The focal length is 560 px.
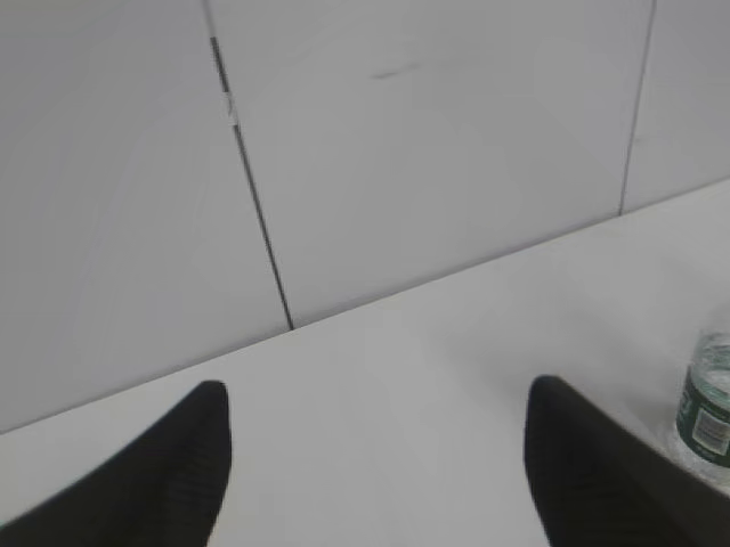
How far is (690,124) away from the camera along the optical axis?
63.4 centimetres

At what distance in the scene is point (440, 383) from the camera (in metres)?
0.494

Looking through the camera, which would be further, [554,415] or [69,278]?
[69,278]

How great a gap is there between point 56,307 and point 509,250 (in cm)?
45.6

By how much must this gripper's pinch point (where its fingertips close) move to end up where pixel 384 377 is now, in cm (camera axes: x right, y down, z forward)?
(1.5, 7.6, 38.8)

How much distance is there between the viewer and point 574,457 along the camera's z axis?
3.75 inches

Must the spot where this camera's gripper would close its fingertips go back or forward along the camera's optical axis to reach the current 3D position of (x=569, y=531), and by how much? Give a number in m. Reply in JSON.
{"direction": "back", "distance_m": 0.022}

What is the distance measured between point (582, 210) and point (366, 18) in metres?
0.348

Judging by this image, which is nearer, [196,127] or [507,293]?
[196,127]

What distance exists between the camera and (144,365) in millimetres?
538

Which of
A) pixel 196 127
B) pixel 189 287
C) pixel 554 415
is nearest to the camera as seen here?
pixel 554 415

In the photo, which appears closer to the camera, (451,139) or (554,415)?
(554,415)

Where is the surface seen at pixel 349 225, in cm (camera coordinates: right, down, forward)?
(-1.5, -2.9, 54.1)

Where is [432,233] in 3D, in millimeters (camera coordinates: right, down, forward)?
(71, -23, 585)

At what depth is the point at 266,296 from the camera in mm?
547

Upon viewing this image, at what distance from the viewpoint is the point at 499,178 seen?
1.894 ft

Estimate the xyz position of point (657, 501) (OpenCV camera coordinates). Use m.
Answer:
(0.038, 0.032, 0.074)

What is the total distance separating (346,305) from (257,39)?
0.283m

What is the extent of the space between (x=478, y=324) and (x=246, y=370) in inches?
8.99

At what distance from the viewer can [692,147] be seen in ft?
2.148

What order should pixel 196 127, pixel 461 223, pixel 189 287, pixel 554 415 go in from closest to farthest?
pixel 554 415, pixel 196 127, pixel 189 287, pixel 461 223

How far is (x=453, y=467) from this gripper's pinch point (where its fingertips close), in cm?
33.6

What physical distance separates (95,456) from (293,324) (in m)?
0.210

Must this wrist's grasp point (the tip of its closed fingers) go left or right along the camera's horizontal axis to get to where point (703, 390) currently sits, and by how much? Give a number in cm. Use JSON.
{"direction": "right", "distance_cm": 21.5}

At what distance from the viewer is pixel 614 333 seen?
518 millimetres

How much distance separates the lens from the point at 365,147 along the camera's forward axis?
1.646ft

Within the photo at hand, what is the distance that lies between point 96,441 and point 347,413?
22.1 cm
